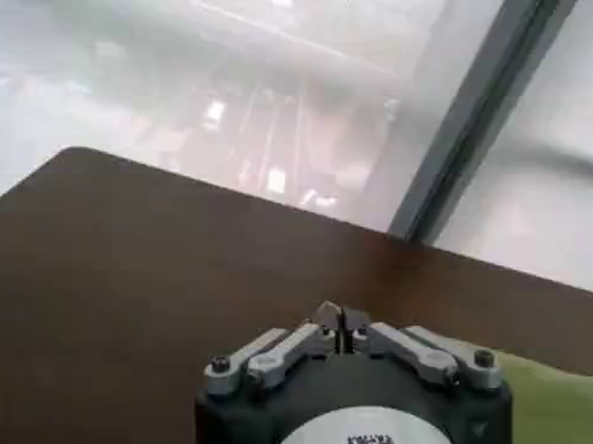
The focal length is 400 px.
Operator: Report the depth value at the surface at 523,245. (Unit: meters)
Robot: 0.789 m.
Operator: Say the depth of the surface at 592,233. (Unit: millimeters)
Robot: 766 mm.
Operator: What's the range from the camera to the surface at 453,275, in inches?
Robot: 20.1 in.
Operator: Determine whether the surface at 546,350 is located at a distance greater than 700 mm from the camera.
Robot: No.
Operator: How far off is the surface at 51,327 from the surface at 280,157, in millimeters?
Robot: 450 mm.
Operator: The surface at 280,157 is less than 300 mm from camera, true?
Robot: No.
